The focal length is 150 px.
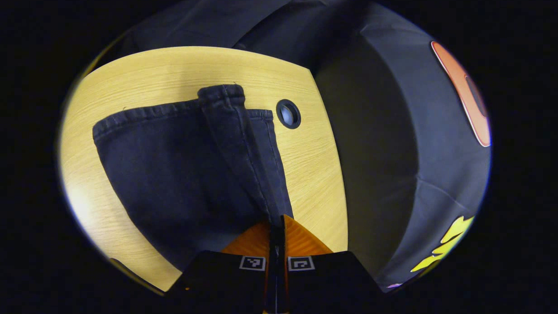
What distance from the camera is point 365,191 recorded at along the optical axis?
0.271 meters

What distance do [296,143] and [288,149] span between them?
21 millimetres

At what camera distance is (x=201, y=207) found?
120mm

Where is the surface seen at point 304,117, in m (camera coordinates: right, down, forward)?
(0.046, -0.083, 0.252)

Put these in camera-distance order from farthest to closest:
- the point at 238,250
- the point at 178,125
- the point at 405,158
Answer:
1. the point at 405,158
2. the point at 178,125
3. the point at 238,250

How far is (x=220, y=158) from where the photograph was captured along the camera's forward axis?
0.465 ft

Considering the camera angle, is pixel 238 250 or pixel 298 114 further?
pixel 298 114

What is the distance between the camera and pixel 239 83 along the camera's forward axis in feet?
0.566

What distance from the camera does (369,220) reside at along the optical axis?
26.8cm

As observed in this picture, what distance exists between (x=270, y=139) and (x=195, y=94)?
11.7 centimetres

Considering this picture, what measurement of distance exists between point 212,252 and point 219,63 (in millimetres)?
238

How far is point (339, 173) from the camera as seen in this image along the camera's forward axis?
309 mm

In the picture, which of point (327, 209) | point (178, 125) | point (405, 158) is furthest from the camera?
point (327, 209)

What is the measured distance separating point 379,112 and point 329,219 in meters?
0.267

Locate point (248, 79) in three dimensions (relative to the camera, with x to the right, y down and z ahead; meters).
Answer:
(-0.046, -0.130, 0.183)

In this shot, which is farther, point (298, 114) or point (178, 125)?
point (298, 114)

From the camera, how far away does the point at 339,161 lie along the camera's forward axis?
0.319m

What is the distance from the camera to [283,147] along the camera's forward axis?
0.687 ft

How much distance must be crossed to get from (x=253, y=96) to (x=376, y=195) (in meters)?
0.316

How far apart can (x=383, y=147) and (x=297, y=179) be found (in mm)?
186

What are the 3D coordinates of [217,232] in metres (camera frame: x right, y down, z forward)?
(-0.064, 0.089, 0.123)

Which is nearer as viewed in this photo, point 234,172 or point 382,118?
point 234,172

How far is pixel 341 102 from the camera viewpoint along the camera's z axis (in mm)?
275
